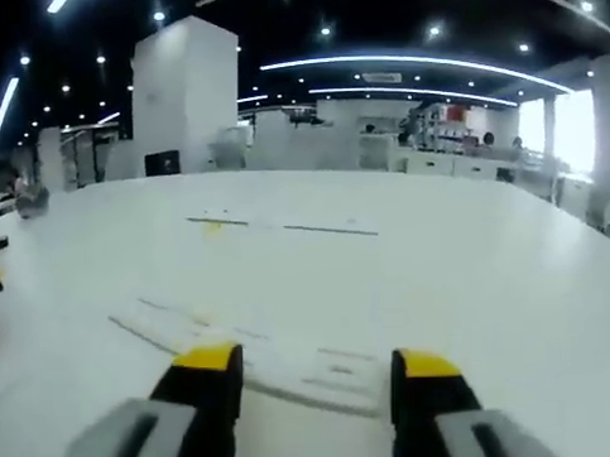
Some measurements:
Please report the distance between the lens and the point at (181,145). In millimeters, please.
2253 mm
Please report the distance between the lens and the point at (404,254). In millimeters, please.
244 mm
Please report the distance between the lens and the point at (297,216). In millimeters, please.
372 mm
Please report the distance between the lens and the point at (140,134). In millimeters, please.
2304 mm
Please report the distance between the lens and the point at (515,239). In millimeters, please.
257 mm
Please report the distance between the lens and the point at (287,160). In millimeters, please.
1131 mm
